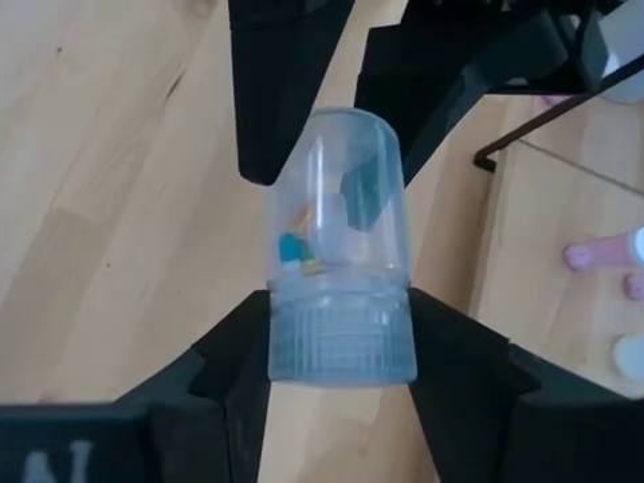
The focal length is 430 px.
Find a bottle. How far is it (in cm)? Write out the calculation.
Position in the image: (340, 234)
Edge pixels: (342, 109), (342, 385)
Apparent span = 385 − 109 = 276 px
Physical span ≈ 6.2 cm
Depth = focal length × physical span ÷ apparent span = 430 × 6.2 ÷ 276 = 9.7 cm
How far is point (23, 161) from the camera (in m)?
0.313
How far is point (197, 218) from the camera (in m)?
0.334
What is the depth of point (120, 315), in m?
0.308
